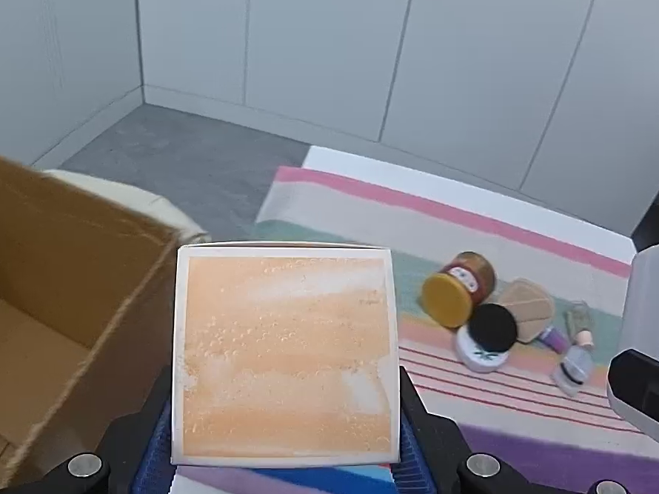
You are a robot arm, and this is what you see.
Query: Would the cardboard box at pixel (284, 345) make it through a 0.08 meters-wide passage? Yes or no?
Result: yes
Query: Work out whether the cardboard box at pixel (284, 345) or the striped cloth is the more distant one. Answer in a sentence.
Result: The striped cloth is more distant.
